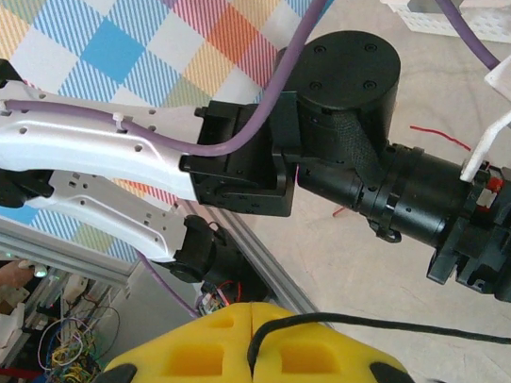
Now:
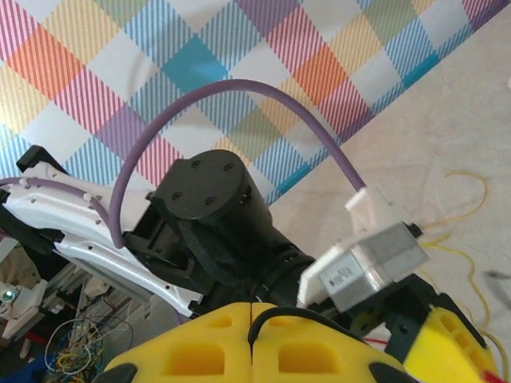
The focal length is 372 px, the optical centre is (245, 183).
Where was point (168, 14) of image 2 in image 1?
[73, 2]
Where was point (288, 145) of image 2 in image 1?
hidden
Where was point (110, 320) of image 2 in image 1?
[95, 312]
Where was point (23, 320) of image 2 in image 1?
[8, 346]
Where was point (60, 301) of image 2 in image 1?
[42, 316]
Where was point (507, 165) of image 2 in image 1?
hidden
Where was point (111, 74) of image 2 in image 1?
[33, 72]
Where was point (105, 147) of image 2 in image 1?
hidden
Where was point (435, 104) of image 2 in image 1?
hidden
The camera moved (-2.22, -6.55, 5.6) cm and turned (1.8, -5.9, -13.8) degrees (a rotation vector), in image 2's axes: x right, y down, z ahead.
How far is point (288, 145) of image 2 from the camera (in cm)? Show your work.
Match in image 1: hidden, so can't triangulate
Estimated depth ≈ 78.0 cm
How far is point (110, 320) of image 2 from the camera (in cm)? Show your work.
Match in image 1: (95, 312)
Lens distortion: small
With the camera's turn undone = (95, 312) rotated by (-1.8, 5.9, 13.8) degrees = (110, 286)
Disparity in y = 286 − 320 = -34 px
Pixels from centre = 286 − 183 = 103 px
Depth = (focal length × move down − pixels from centre × move ahead) ÷ disparity = (372 × (-6.55) − 103 × 5.6) ÷ (-34) = (-2436.6 − 576.8) ÷ (-34) = -3013.4 ÷ (-34) = 88.6 cm
